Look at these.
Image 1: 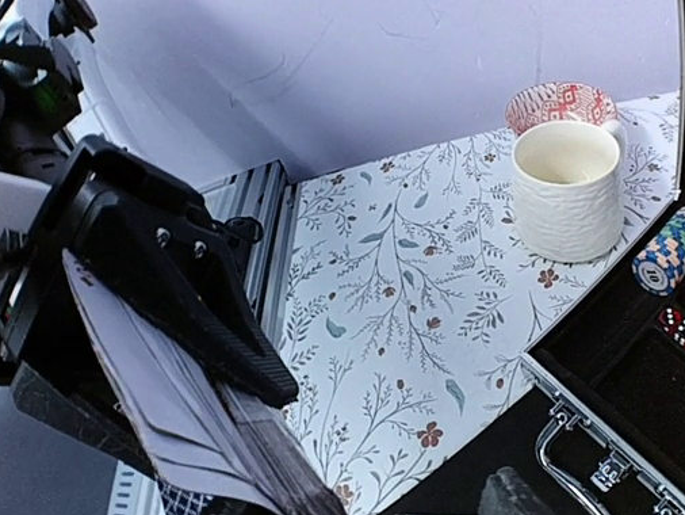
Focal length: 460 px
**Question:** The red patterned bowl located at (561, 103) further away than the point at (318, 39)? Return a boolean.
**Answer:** false

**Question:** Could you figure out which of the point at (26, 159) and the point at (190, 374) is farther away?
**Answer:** the point at (26, 159)

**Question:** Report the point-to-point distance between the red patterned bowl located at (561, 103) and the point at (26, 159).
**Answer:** 19.1 inches

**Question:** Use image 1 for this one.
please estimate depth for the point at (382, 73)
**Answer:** 21.5 inches

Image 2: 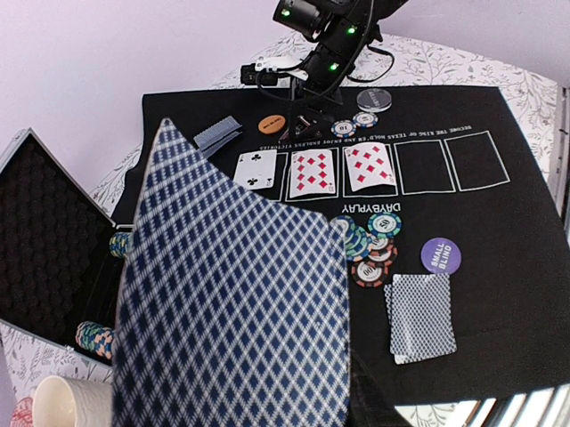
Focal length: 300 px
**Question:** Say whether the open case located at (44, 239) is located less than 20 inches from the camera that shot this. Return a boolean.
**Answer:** true

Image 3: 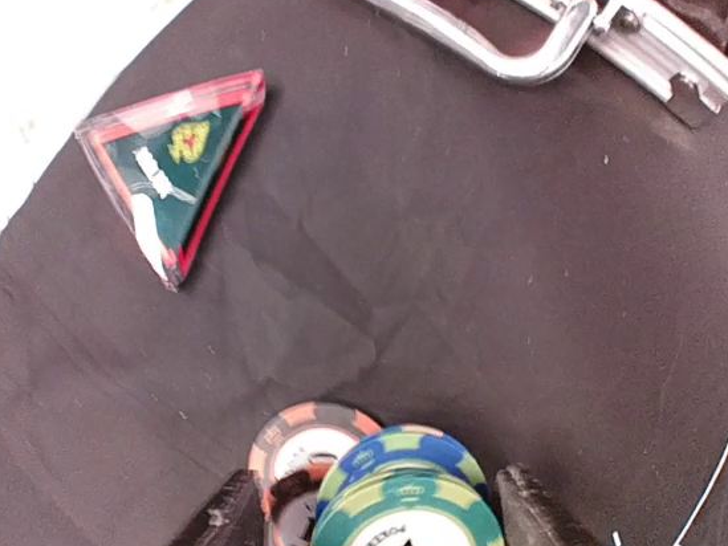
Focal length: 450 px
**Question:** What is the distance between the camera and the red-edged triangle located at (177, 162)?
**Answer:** 5.0 inches

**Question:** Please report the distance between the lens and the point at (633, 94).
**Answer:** 5.0 inches

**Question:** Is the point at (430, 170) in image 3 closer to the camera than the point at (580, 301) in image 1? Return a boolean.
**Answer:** true

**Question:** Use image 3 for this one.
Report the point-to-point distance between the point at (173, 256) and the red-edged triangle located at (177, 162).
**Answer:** 1.2 inches

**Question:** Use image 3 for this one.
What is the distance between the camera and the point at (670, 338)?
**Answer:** 4.4 inches

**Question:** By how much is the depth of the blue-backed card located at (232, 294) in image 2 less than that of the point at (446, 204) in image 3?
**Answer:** 2.2 inches

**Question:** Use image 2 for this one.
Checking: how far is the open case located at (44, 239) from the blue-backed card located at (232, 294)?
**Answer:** 14.4 inches

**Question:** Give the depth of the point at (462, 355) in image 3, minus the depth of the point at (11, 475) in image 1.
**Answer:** -12.4 inches

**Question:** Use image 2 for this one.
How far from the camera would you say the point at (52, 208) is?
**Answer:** 12.1 inches

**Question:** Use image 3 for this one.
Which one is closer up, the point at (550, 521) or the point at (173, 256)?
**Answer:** the point at (550, 521)

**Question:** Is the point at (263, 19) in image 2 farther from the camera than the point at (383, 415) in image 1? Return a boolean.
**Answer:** true

